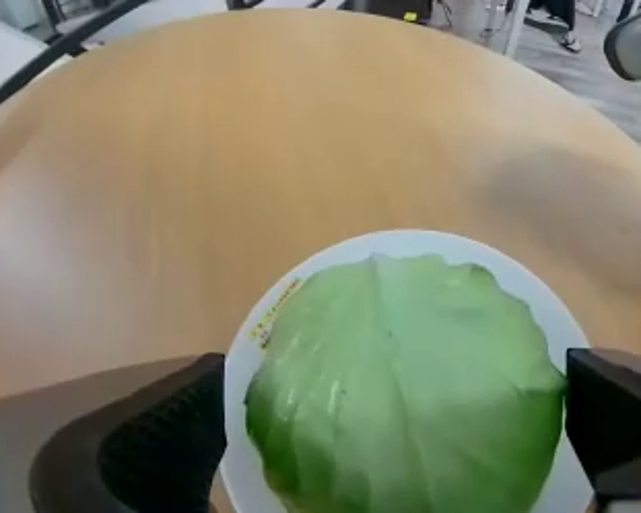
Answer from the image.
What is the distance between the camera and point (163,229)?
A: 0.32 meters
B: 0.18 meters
B
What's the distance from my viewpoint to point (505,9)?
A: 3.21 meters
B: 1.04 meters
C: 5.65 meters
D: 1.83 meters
D
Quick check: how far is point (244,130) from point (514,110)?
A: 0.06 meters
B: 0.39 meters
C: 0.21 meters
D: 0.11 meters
C
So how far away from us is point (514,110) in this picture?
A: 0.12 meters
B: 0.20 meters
B
